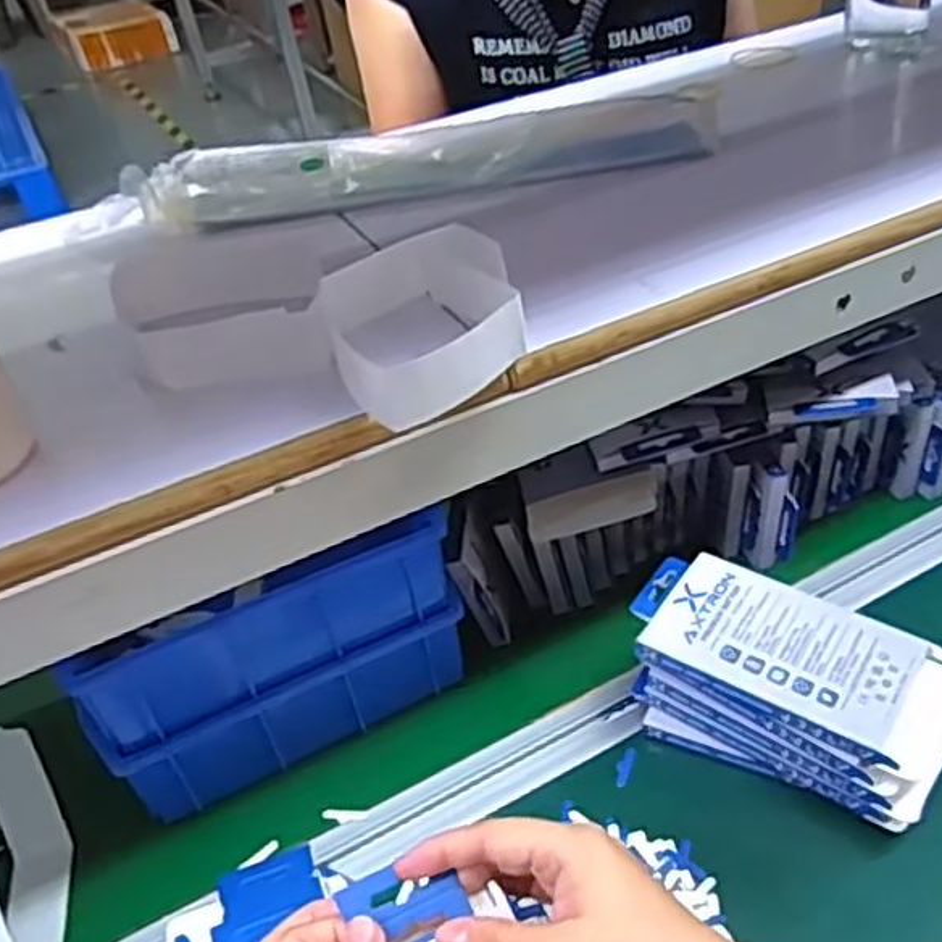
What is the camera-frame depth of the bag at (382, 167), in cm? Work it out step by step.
Edge pixels: (132, 200), (713, 126)
True size across the line of sight ≈ 33.9 cm
Apparent size = √((713 − 132)² + (200 − 126)²) = 586 px
Focal length ≈ 1020 px
Distance from the camera = focal length × true size / apparent size = 1020 × 33.9 / 586 = 59.0 cm
